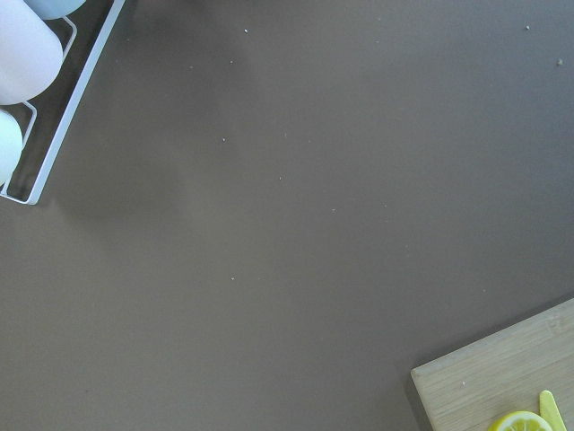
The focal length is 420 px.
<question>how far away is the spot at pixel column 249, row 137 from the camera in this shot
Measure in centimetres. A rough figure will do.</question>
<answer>About 39cm from the camera.</answer>
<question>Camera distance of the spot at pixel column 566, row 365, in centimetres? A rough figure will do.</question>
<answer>Roughly 38cm.</answer>
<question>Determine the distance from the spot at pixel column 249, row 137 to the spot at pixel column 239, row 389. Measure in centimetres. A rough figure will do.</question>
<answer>Looks like 23cm.</answer>
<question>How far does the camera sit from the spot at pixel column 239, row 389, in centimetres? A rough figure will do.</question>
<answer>The depth is 38cm.</answer>
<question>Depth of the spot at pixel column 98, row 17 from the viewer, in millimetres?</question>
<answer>Around 380mm.</answer>
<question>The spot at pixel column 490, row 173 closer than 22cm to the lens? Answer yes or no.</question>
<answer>No</answer>
